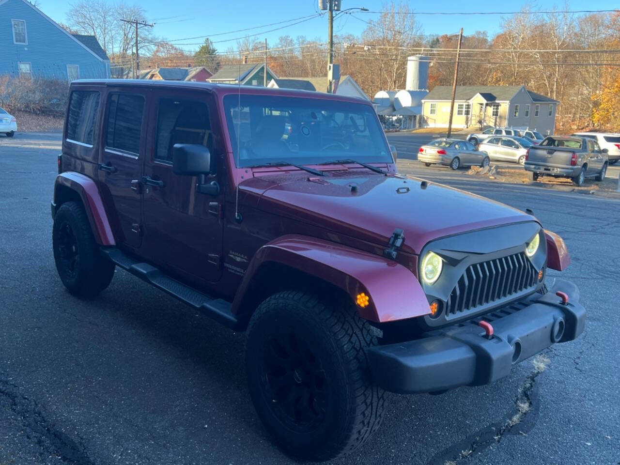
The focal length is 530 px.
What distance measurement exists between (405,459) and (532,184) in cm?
1718

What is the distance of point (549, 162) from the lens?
60.3 feet

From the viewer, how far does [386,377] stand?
2.48 metres

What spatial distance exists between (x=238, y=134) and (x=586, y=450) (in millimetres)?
2893

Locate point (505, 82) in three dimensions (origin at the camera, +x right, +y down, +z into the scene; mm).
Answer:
(28842, -22195, 78625)

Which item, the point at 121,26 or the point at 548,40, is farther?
the point at 548,40

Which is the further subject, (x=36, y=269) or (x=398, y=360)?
(x=36, y=269)

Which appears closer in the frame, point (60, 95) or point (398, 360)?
point (398, 360)

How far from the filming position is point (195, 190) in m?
3.68

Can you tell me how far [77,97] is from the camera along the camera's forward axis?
209 inches

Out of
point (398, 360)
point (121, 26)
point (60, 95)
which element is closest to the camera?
point (398, 360)

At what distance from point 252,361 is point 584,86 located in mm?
68304

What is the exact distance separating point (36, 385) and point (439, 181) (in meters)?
15.9

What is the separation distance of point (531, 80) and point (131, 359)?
7988cm

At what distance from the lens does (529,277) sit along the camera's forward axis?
10.7 feet

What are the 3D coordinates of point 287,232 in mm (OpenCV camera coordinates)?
(-129, 1, 3119)

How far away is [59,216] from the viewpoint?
5.13 m

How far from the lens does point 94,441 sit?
303 cm

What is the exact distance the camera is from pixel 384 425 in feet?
10.9

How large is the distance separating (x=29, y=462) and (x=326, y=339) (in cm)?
172

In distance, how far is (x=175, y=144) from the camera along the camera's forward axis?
3703mm

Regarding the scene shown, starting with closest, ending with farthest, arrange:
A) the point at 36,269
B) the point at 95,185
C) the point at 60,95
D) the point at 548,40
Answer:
the point at 95,185, the point at 36,269, the point at 60,95, the point at 548,40

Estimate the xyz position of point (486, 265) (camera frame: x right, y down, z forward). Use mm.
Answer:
(962, 179, 2910)
